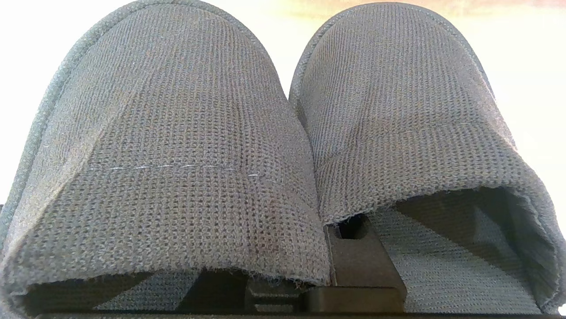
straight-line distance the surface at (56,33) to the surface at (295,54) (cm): 48
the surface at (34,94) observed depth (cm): 56
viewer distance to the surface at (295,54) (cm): 58
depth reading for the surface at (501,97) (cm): 58
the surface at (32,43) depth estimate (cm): 56
